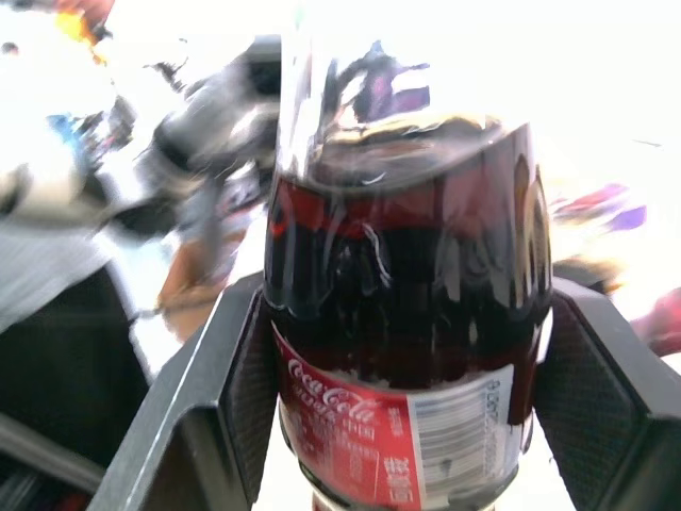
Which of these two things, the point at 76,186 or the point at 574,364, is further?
the point at 76,186

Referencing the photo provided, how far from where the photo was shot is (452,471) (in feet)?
0.223

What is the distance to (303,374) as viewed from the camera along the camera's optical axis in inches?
2.70

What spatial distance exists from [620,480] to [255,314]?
0.061 m

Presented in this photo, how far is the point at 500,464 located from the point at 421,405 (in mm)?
23

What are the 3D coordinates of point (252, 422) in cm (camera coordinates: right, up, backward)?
(-1.4, -2.8, -6.9)

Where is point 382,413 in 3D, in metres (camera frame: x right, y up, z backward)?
(0.007, -0.024, -0.063)

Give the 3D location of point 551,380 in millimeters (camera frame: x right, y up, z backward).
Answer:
(39, -23, -76)

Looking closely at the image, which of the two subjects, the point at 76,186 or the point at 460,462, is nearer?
the point at 460,462

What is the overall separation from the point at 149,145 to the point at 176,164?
2.5 cm

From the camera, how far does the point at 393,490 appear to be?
69mm

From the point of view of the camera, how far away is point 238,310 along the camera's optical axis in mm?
74

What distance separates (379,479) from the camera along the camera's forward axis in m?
0.068

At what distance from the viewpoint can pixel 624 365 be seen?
6.1cm

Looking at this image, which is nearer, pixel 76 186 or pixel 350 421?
pixel 350 421

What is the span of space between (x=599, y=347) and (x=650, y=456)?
15 mm

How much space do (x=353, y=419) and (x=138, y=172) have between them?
0.317 m

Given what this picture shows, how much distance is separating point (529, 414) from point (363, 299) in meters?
0.039

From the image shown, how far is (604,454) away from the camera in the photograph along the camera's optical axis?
0.062 meters

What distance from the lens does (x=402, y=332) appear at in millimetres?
61

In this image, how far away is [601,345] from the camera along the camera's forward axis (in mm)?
64
